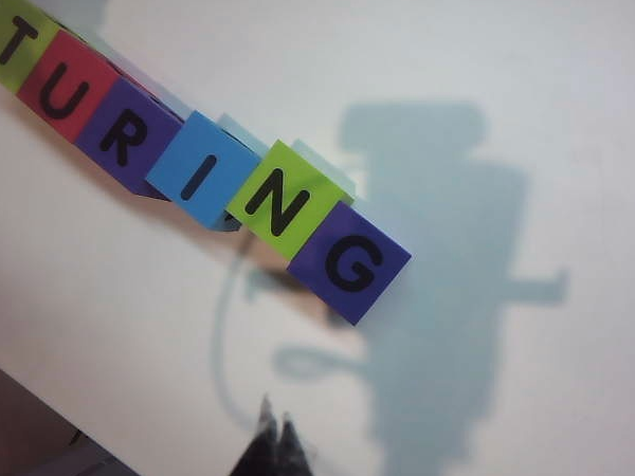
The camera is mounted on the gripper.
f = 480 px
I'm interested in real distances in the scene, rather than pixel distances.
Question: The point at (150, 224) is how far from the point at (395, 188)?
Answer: 17.1 centimeters.

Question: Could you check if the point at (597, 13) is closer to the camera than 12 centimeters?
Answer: Nope.

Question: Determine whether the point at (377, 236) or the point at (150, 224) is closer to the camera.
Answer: The point at (377, 236).

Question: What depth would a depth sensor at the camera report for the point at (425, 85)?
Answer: 30.6 centimeters.

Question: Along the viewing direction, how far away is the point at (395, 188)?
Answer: 30.8 centimeters.

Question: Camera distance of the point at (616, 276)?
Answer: 28.4 centimeters.

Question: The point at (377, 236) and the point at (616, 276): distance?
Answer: 14.9 centimeters.

